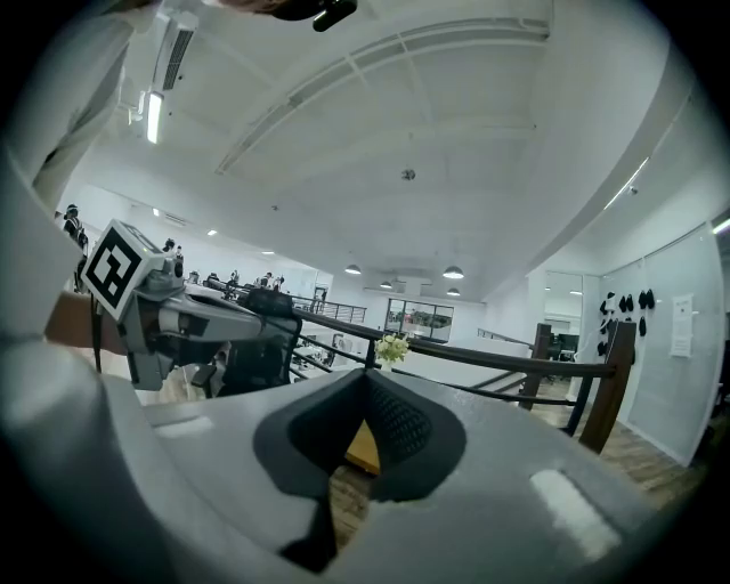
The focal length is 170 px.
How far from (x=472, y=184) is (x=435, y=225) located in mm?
1461

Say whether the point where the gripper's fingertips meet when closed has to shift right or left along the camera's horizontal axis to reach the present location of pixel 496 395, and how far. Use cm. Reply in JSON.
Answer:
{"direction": "right", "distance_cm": 74.3}

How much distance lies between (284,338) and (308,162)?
315.4cm

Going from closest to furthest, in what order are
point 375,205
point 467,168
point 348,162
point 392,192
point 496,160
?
point 496,160 < point 467,168 < point 348,162 < point 392,192 < point 375,205

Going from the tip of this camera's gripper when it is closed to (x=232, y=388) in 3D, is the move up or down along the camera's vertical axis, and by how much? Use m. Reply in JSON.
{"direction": "down", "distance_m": 0.653}

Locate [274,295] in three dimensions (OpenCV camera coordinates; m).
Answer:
(-0.658, 0.068, 1.151)

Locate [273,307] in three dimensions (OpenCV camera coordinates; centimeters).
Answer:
(-65.6, 14.8, 112.7)

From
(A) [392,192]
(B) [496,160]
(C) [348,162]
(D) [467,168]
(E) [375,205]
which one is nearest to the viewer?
(B) [496,160]

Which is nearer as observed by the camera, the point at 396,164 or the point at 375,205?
the point at 396,164

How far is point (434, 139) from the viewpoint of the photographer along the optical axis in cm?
193.8

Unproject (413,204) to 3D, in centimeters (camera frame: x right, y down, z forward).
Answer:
(103.7, -177.8, 345.0)

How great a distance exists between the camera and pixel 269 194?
3.563 m

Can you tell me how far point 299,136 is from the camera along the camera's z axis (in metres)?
2.140

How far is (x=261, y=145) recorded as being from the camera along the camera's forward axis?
2.256 m

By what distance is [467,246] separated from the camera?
172.56 inches

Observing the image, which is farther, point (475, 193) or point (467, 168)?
point (475, 193)

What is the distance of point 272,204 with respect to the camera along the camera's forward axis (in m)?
3.775

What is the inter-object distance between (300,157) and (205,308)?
358.5cm

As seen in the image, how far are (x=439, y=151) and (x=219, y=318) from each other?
3143 millimetres

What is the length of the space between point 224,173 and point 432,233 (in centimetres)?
525.0

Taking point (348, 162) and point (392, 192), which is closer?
point (348, 162)

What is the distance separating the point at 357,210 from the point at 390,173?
4.520 feet

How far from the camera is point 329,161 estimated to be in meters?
2.668

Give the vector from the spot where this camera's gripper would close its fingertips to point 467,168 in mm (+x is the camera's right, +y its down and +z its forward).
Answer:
(1671, -1998, 2141)

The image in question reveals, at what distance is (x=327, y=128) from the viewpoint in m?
2.008

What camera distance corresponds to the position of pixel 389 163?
2552 millimetres

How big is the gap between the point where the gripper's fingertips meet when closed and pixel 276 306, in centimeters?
121.1
